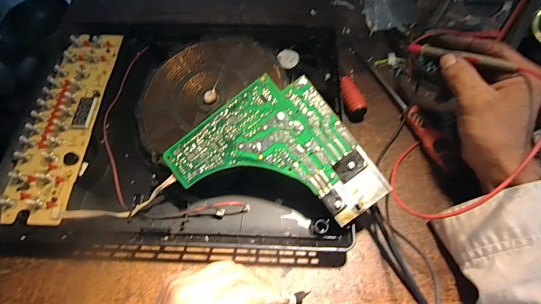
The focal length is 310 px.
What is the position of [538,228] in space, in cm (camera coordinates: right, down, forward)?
(22.3, 6.3, 25.9)

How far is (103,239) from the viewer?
1.076ft

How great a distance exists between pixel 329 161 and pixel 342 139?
0.024 metres

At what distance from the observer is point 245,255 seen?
0.324 metres

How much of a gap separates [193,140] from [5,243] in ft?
0.715

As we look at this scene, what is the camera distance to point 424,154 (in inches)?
14.81

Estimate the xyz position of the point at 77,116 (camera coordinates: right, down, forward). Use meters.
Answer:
(-0.226, -0.042, 0.365)

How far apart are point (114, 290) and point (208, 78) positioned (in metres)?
0.250

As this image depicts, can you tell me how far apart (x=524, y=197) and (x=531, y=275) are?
63 mm

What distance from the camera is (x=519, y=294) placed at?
0.839 ft

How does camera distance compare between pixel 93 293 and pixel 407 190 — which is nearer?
pixel 93 293

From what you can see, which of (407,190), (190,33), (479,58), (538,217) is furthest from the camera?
(190,33)

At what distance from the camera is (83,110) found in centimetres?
37.1

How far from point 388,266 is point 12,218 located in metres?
0.388

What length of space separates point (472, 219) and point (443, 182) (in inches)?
2.87

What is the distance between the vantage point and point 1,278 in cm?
31.1

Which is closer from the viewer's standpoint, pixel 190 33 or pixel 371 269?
pixel 371 269

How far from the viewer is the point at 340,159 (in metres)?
0.301

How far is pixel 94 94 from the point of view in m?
0.387

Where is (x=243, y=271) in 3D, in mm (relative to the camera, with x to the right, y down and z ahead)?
(-24, 105, 274)

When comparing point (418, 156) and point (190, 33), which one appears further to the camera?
point (190, 33)

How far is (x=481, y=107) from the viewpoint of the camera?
0.279m

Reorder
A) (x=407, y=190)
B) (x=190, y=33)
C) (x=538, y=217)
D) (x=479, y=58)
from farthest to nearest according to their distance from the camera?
(x=190, y=33)
(x=407, y=190)
(x=479, y=58)
(x=538, y=217)
